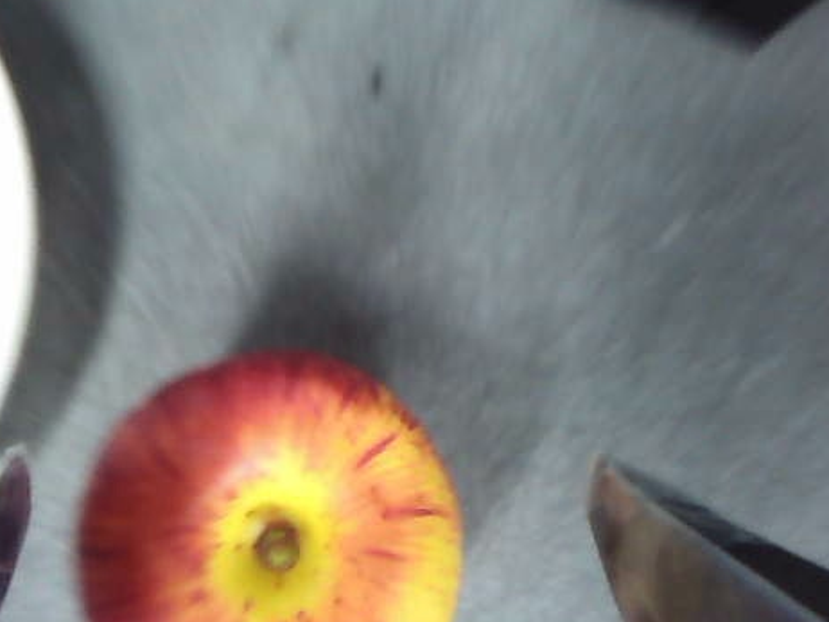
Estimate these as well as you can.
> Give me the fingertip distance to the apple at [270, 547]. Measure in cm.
about 1.3 cm
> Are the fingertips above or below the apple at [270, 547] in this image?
above
